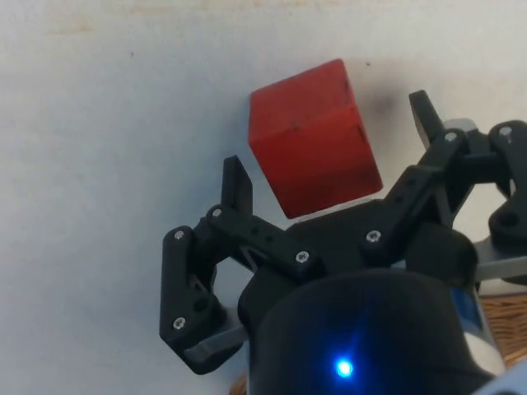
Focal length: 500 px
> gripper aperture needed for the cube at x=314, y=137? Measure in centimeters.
4.8 centimeters wide.
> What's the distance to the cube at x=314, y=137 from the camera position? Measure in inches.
About 8.3 inches.
